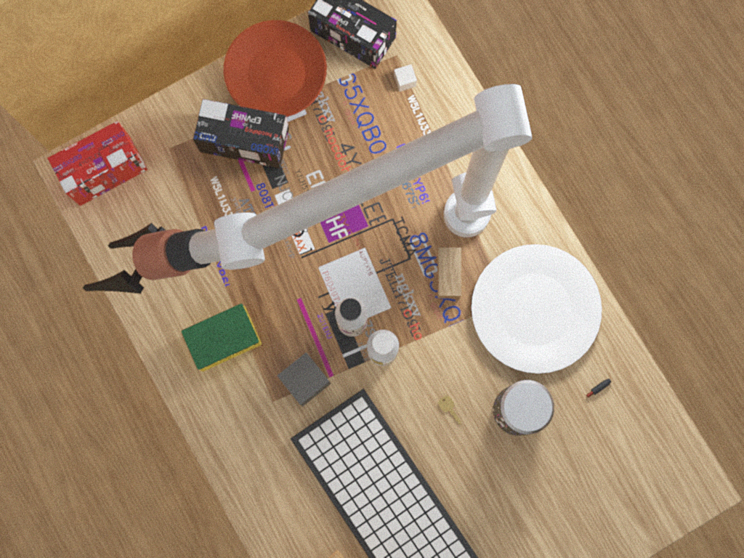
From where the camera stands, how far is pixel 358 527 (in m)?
1.536

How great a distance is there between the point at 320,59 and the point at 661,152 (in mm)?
1238

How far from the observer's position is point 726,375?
2.513 m

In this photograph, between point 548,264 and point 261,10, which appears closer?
point 548,264

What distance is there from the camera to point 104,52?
5.735ft

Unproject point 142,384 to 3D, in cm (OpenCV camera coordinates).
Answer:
(-53.9, 24.8, 251.2)

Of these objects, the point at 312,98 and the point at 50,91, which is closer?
the point at 312,98

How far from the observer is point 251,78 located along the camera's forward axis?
1.659m

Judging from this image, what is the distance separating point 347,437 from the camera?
5.109 ft

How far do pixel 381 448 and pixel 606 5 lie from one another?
155.7 centimetres

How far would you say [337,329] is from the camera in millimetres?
1597

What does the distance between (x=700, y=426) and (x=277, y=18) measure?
53.30 inches

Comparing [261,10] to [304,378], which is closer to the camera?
[304,378]

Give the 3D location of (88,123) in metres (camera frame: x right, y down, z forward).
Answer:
(-0.520, -0.286, 1.959)

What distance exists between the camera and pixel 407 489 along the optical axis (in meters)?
1.542

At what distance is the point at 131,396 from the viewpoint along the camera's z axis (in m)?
2.507

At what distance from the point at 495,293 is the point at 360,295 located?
0.202 metres
